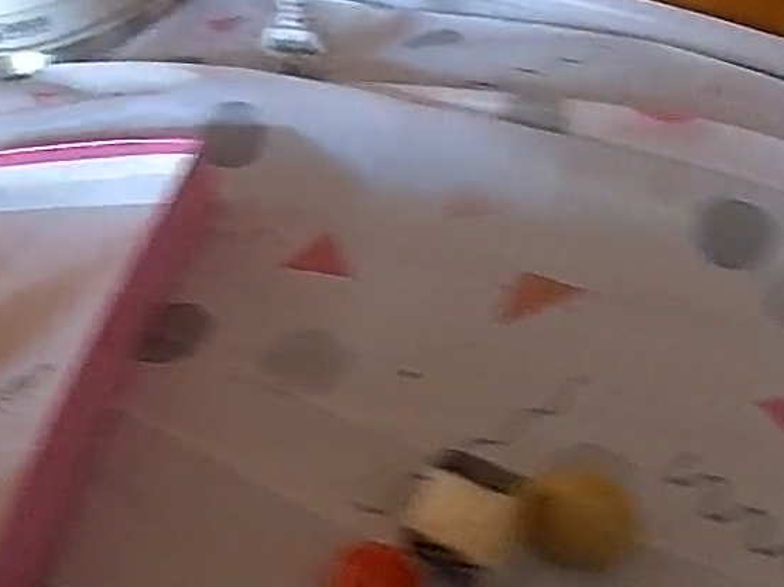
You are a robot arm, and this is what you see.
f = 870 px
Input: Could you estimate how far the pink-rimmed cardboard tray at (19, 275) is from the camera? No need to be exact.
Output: 314 millimeters
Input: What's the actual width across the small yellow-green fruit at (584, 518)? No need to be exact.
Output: 29 millimeters
